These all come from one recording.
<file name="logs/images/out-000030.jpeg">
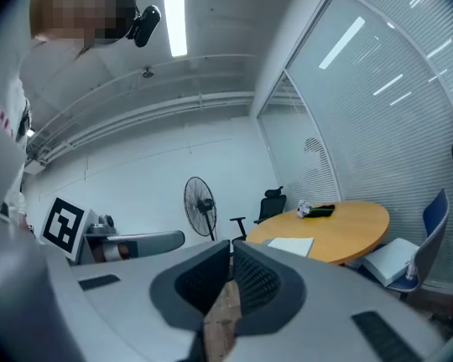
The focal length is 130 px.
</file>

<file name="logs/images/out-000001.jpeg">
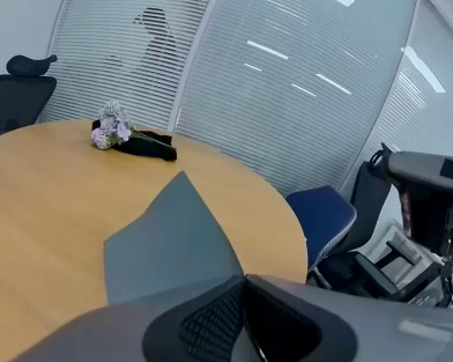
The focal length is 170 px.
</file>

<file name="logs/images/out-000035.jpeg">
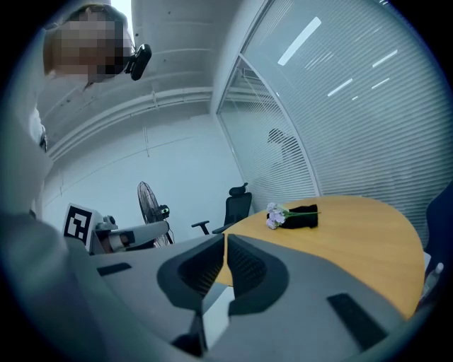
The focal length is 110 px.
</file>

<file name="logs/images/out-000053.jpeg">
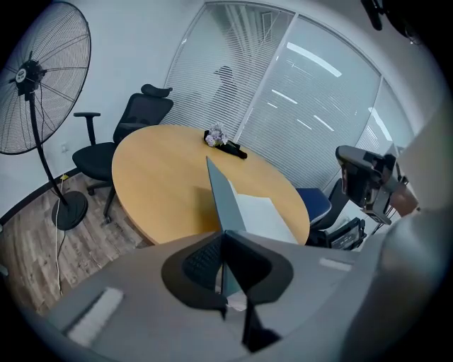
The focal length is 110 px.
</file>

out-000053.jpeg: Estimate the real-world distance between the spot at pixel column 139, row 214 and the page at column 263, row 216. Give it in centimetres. 30 cm
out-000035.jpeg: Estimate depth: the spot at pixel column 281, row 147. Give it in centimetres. 88 cm
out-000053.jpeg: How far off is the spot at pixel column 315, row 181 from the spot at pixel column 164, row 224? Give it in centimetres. 130 cm
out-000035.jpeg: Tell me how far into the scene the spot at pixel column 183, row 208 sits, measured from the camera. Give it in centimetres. 158 cm
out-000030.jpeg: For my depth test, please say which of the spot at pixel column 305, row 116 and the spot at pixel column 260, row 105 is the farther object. the spot at pixel column 260, row 105
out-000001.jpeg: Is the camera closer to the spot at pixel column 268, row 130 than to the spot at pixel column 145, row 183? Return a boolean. false
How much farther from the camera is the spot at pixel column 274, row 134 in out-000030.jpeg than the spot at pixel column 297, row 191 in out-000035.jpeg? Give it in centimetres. 101 cm
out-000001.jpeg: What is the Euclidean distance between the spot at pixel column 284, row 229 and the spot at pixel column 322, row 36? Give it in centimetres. 100 cm
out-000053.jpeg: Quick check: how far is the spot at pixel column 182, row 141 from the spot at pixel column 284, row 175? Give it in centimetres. 99 cm
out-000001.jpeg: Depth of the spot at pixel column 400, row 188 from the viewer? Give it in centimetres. 14 cm
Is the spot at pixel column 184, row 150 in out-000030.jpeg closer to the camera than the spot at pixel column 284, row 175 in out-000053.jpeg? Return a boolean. false
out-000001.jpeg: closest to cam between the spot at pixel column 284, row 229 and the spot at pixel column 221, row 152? the spot at pixel column 284, row 229
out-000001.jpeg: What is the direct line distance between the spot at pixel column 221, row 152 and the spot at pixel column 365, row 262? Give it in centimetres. 91 cm
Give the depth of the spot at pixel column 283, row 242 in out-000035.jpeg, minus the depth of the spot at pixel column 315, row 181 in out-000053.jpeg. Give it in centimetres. -50 cm
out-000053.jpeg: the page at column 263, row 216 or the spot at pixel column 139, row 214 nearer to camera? the spot at pixel column 139, row 214
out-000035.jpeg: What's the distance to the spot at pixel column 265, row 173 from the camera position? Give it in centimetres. 121 cm
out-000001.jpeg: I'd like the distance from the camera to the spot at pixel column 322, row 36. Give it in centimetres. 69 cm
